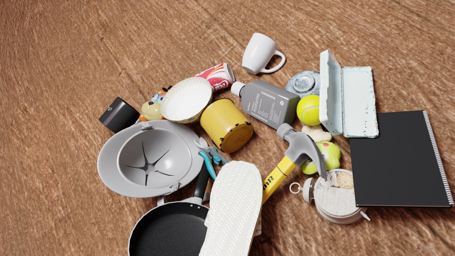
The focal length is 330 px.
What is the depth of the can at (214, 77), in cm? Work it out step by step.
Edge pixels: (195, 76), (226, 63)
Actual size ~ 9.1 cm
Size in the image = sqrt((226 - 195)**2 + (76 - 63)**2) = 34 px
Depth = focal length * actual size / size in the image = 330 * 9.1 / 34 = 88.3 cm
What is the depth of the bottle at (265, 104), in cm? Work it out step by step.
Edge pixels: (231, 88), (295, 114)
Actual size ~ 16.6 cm
Size in the image = sqrt((295 - 231)**2 + (114 - 88)**2) = 69 px
Depth = focal length * actual size / size in the image = 330 * 16.6 / 69 = 79.4 cm
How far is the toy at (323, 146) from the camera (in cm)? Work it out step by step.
Edge pixels: (313, 125), (313, 174)
Actual size ~ 10.3 cm
Size in the image = 174 - 125 = 49 px
Depth = focal length * actual size / size in the image = 330 * 10.3 / 49 = 69.4 cm
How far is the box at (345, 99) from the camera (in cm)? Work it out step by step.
Edge pixels: (330, 52), (330, 132)
Actual size ~ 17.0 cm
Size in the image = 132 - 52 = 80 px
Depth = focal length * actual size / size in the image = 330 * 17.0 / 80 = 70.1 cm
